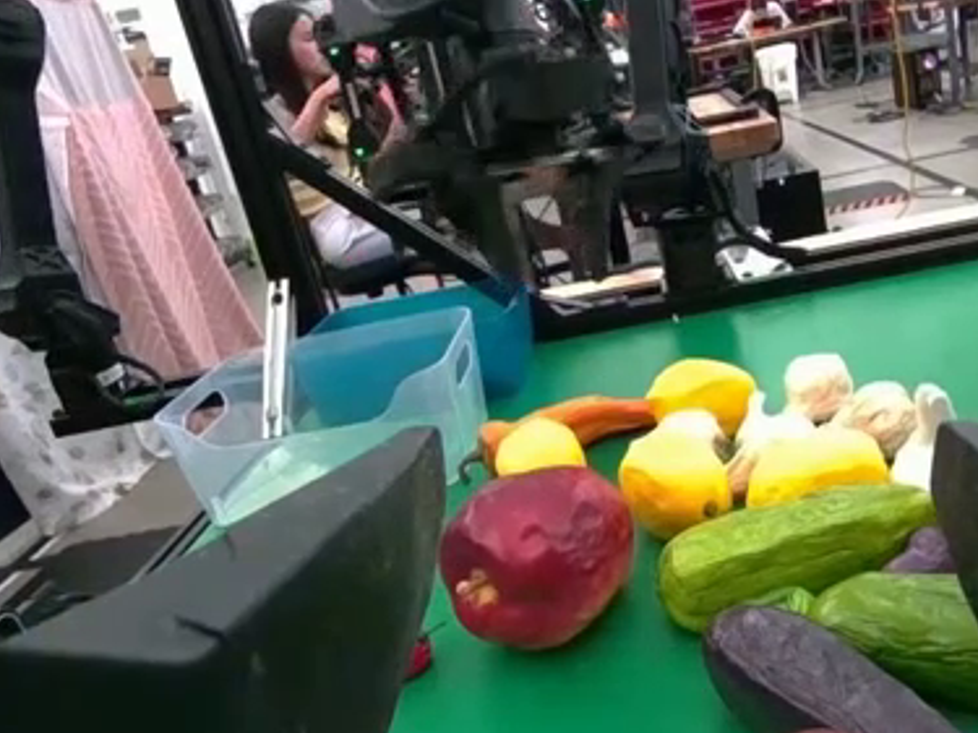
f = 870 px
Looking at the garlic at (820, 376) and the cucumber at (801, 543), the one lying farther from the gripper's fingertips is the garlic.
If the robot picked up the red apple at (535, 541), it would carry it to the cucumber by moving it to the right in the frame.
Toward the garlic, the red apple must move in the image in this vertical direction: up.
